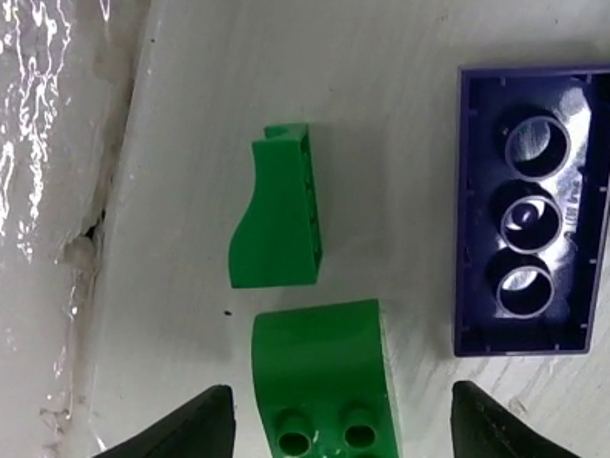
If the purple brick at (539, 128) were slid to the tiny green lego at (318, 358), which way would it move in the image, down or up? -> down
To reach the purple brick at (539, 128), does the tiny green lego at (318, 358) need to go left or right, judging by the image? -> right
If the gripper moves 5 centimeters straight forward, do its fingertips undershoot the position level with the purple brick at (539, 128)? Write 1 for yes and 0 for no. -> 0
